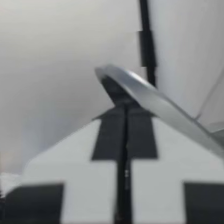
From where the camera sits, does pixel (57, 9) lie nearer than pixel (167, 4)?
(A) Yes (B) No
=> (B)
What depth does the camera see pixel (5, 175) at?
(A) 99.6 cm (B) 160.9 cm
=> (A)
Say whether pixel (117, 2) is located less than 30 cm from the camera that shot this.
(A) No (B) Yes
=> (A)
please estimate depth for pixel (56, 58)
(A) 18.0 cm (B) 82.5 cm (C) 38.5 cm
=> (B)
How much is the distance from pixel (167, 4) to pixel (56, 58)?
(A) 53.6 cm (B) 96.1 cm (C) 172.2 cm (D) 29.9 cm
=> (D)
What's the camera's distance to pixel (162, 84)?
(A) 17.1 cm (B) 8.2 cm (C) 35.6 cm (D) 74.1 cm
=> (D)
